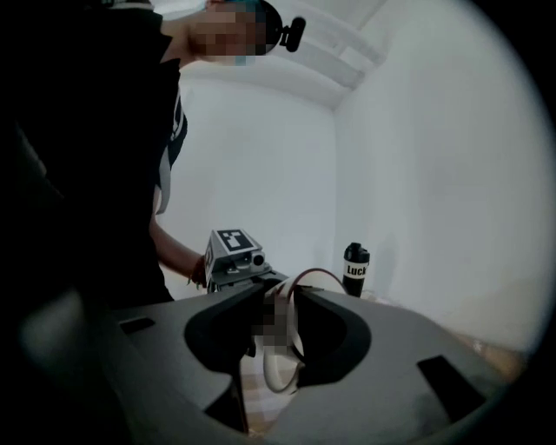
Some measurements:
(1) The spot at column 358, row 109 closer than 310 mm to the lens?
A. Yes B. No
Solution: B.
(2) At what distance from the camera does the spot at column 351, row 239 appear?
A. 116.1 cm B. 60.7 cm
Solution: B.
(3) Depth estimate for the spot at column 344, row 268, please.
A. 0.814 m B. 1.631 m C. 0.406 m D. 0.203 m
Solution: C.
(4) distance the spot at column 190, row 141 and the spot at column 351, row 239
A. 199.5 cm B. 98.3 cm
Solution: B.
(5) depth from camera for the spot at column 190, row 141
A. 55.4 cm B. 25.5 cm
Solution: A.
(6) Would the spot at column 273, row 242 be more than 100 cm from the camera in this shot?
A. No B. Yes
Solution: A.
